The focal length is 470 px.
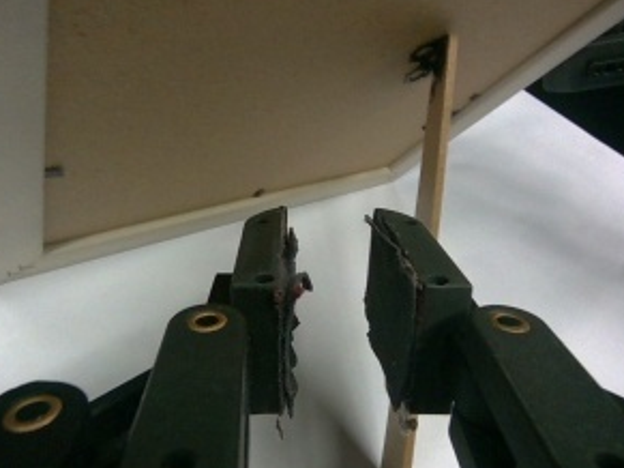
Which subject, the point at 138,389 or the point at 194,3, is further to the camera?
the point at 194,3

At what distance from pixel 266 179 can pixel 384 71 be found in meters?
0.083

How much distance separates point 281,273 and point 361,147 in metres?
0.177

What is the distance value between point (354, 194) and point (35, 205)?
202 millimetres

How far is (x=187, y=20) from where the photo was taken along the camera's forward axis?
10.6cm

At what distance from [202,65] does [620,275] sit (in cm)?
34.0

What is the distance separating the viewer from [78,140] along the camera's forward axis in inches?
5.13

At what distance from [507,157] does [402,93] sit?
0.243 m

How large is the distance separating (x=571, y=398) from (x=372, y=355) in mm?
177

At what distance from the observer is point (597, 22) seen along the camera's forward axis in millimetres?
205

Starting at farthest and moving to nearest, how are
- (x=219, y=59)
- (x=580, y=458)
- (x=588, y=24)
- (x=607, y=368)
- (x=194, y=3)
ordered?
(x=607, y=368)
(x=588, y=24)
(x=219, y=59)
(x=194, y=3)
(x=580, y=458)

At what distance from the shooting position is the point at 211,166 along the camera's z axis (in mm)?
189

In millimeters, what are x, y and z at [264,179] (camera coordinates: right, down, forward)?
(-24, -27, 233)

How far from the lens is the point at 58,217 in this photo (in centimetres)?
17.0

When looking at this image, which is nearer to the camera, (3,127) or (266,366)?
(266,366)

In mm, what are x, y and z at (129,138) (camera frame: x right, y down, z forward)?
(-57, -30, 142)

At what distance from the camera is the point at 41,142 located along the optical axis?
118 mm

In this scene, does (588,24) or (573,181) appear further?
(573,181)

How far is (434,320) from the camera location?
79 mm

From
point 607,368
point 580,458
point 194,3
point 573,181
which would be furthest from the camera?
point 573,181

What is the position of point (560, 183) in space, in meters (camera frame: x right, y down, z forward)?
(0.212, -0.043, 0.408)

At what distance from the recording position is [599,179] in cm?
43.7

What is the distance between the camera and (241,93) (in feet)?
0.479
